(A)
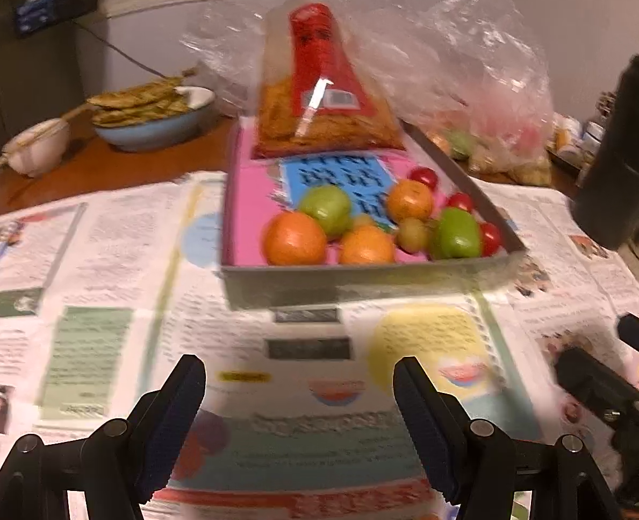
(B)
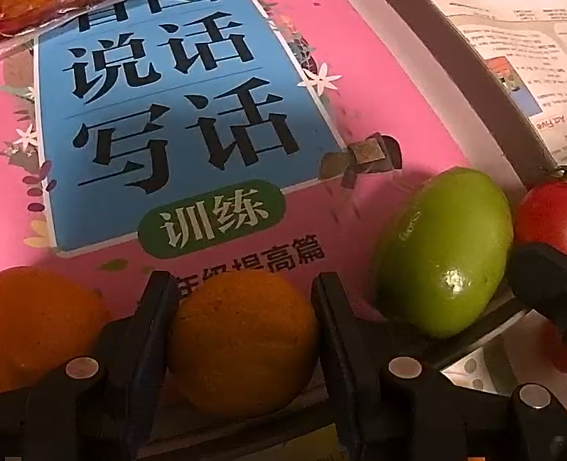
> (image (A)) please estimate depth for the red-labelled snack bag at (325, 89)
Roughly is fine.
0.33 m
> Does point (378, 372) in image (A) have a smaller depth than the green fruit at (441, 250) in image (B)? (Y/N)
N
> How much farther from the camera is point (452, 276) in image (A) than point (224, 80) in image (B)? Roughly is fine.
0.04 m
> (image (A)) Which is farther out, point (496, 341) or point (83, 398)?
Point (496, 341)
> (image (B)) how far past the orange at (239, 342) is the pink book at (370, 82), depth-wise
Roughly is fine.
0.09 m
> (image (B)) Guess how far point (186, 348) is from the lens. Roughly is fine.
0.10 m
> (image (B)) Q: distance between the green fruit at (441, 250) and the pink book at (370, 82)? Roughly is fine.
0.10 m
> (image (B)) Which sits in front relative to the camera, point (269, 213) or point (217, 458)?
Point (217, 458)
